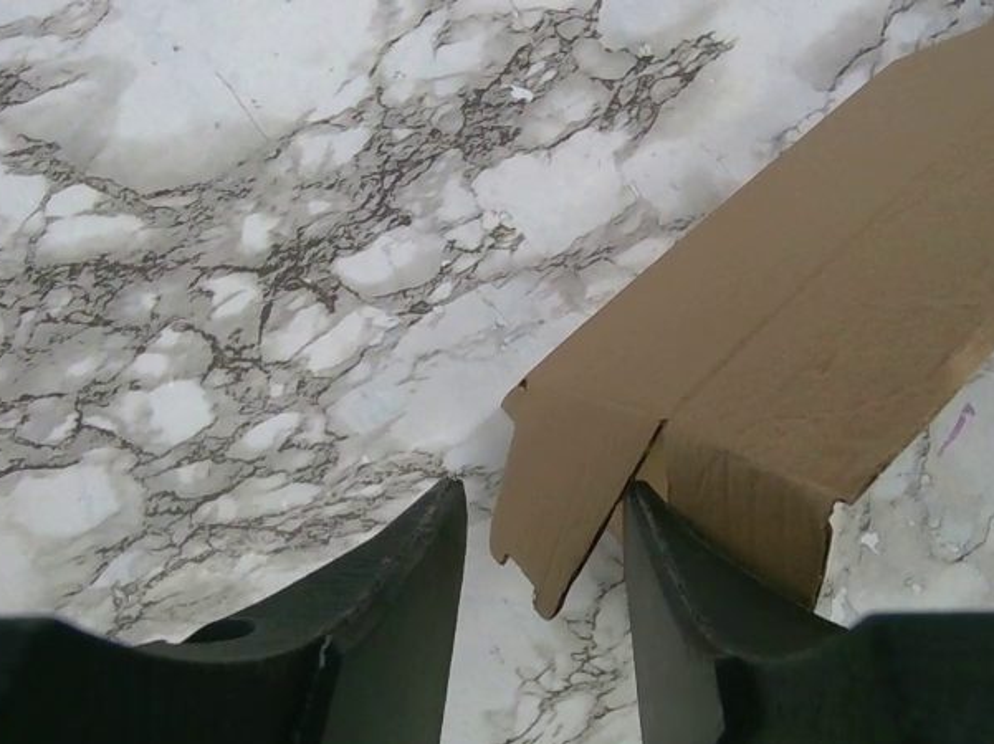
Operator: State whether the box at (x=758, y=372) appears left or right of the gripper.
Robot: Right.
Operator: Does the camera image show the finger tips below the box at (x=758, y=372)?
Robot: Yes.
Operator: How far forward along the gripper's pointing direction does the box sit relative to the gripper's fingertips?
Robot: 0.6 centimetres.
